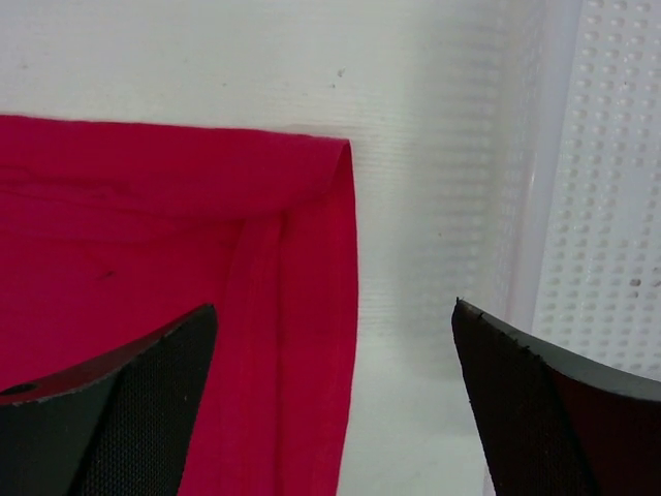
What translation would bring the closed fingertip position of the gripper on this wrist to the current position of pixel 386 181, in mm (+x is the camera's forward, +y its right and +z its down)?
(117, 33, -66)

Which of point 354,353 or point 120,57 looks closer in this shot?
point 120,57

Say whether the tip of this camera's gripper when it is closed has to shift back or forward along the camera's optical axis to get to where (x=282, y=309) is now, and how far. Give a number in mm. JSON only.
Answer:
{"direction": "forward", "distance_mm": 126}

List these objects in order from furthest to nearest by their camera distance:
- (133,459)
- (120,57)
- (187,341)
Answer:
(120,57)
(187,341)
(133,459)

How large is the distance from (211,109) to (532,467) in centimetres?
24.1

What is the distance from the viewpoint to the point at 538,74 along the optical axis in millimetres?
255

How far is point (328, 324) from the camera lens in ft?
0.917

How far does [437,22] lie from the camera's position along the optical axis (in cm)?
24.7

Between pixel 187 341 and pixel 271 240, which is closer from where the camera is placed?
pixel 187 341

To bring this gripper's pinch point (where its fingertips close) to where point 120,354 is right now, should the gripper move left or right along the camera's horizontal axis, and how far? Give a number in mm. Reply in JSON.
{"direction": "left", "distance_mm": 51}

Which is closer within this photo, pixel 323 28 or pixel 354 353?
pixel 323 28

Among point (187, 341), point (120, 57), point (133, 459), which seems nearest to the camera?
point (133, 459)

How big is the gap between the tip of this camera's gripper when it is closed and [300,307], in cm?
12.9

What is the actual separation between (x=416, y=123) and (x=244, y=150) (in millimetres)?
110

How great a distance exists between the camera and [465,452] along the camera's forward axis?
319mm

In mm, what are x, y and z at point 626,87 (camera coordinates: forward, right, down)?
(261, 187, -109)

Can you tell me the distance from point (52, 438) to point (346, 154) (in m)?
0.220

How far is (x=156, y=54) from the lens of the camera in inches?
9.35

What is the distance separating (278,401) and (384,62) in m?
0.238

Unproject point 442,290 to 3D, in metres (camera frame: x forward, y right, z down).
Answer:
(0.287, 0.073, 0.026)

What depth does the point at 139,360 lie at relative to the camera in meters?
0.093

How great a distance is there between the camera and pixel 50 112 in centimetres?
23.9

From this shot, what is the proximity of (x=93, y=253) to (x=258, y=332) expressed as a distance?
116 millimetres

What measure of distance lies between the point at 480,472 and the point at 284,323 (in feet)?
0.672

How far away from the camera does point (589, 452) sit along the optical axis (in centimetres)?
6.9

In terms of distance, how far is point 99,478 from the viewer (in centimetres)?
7.6

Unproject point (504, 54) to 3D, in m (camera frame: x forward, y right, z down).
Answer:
(0.253, 0.104, -0.126)
